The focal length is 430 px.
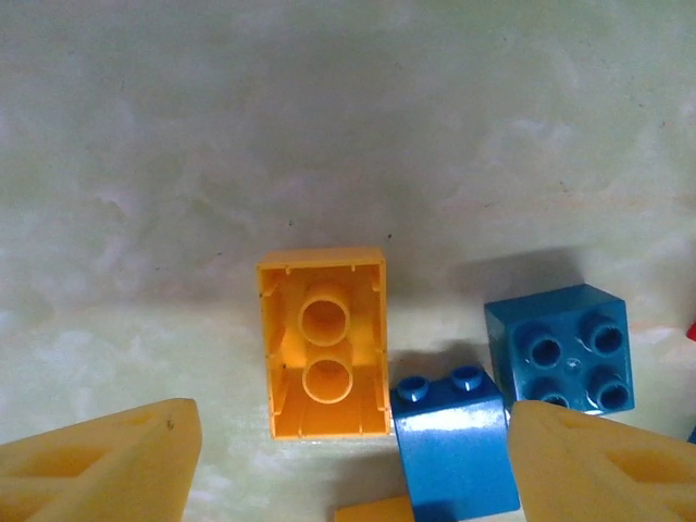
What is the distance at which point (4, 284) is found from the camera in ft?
0.42

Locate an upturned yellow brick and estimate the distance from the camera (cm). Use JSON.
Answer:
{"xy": [324, 343], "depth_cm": 10.9}

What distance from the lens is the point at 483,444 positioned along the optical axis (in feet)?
0.40

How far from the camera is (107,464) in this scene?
63 mm

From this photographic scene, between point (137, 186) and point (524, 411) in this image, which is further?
point (137, 186)

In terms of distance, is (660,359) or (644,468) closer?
(644,468)

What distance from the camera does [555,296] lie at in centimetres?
12.3

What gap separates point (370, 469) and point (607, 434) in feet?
0.28

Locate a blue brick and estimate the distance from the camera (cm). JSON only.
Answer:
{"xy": [451, 435], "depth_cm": 12.0}

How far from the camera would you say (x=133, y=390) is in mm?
135

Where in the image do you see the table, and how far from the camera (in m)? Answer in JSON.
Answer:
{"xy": [325, 109], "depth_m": 0.119}

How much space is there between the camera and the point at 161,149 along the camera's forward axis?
12.1 centimetres

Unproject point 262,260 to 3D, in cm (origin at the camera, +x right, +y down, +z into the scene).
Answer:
(-2.3, 0.0, 11.4)

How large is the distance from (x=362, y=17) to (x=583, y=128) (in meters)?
0.07

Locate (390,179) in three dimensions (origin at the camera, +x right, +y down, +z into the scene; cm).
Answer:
(1.2, -2.3, 12.2)

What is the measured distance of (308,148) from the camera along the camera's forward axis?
0.12m

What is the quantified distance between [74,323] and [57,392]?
0.02 m

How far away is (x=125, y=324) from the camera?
131mm
